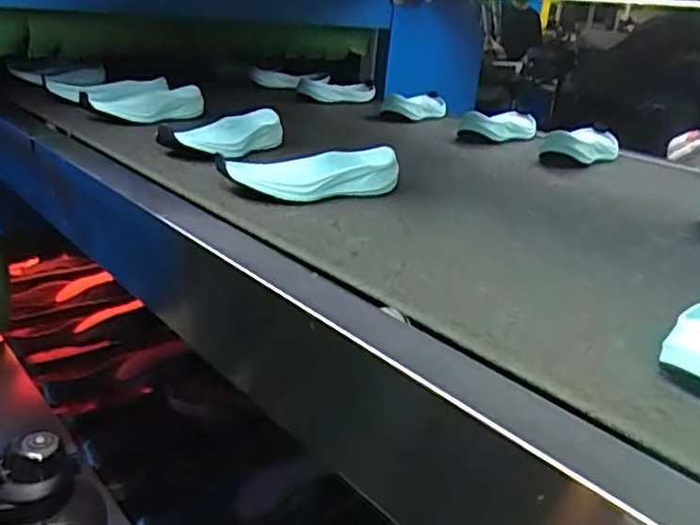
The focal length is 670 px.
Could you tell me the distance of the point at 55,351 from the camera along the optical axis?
1.294m

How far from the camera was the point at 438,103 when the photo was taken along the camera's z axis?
3.917 ft

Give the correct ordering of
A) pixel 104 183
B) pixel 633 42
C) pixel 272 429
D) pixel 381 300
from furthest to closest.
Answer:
1. pixel 633 42
2. pixel 272 429
3. pixel 104 183
4. pixel 381 300

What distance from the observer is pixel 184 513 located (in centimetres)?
88.9

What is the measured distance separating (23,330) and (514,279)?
3.776 ft

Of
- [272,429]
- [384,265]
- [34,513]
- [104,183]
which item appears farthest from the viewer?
[272,429]

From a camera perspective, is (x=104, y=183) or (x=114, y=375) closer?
(x=104, y=183)

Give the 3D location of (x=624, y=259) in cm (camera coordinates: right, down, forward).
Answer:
(22.9, -0.3, 55.9)

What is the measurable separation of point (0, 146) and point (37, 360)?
50.4 centimetres

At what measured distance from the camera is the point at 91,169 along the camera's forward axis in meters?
0.674

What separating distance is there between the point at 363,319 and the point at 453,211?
294 mm

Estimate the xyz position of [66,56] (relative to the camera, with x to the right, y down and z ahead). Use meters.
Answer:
(-0.514, -0.375, 1.202)

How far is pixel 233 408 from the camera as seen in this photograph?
1022mm

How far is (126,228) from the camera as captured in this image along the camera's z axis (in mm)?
634

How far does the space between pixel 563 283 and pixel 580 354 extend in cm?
10.7

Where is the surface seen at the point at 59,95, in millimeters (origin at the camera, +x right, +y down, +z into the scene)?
(-501, -288, 1143)

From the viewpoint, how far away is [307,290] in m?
0.429

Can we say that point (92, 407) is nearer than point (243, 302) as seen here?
No

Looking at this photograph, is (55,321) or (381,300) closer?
(381,300)

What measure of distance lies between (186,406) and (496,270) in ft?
2.122

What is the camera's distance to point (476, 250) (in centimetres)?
56.9

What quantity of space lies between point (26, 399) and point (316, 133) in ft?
2.143

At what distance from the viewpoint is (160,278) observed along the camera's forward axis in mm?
664
